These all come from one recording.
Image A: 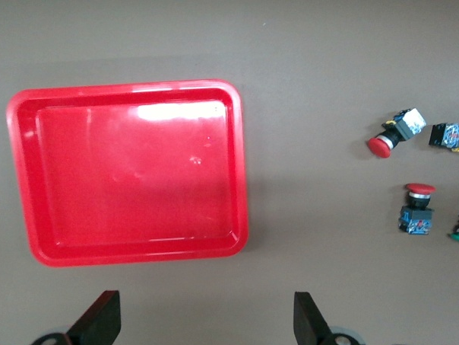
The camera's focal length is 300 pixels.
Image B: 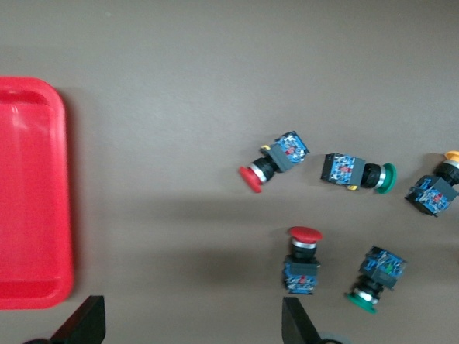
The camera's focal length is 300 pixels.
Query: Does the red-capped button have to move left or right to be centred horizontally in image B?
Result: left
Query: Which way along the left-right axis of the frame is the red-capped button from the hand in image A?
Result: right
